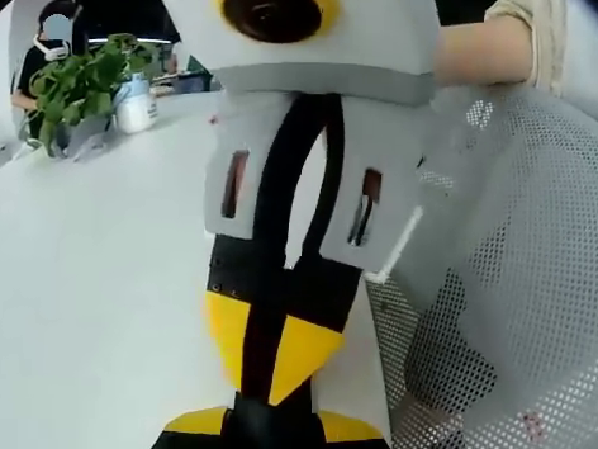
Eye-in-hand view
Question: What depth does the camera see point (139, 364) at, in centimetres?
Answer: about 11.7 cm

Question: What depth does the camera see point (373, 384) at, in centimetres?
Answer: about 12.9 cm

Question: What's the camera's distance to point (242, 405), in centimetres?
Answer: about 9.5 cm

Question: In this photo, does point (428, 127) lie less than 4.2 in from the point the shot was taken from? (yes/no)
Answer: yes

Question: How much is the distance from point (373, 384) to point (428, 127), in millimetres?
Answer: about 133 mm

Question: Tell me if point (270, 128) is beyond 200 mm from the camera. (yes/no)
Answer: no

